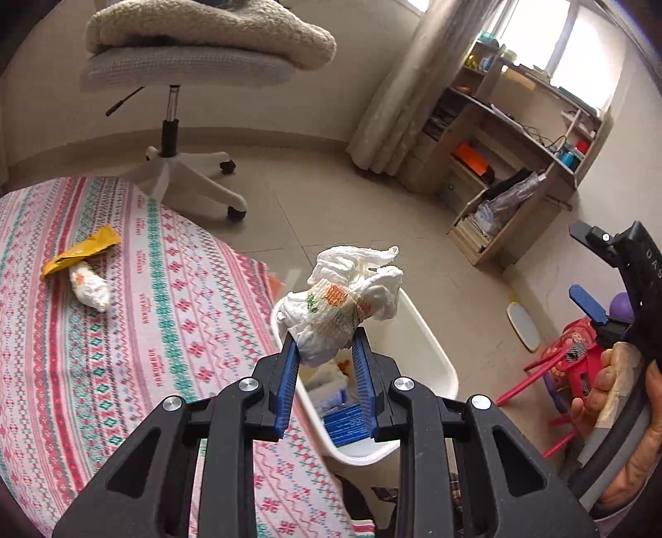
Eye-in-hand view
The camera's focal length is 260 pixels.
Q: ok so the spot at (284, 92) and the spot at (372, 151), which one is further away from the camera in this shot
A: The spot at (372, 151)
Q: How far into the scene is the spot at (459, 107), counting from the camera?
A: 107.7 centimeters
Q: depth of the spot at (466, 212)
A: 116.0 centimeters
Q: What's the as-the-crow-flies distance from the spot at (372, 151) to the spot at (446, 171)?
A: 56.6 centimeters
Q: From where this photo was taken, how far away is the spot at (352, 417)?
A: 36.8 centimeters
Q: Depth to the spot at (145, 124), please.
A: 79.4 centimeters
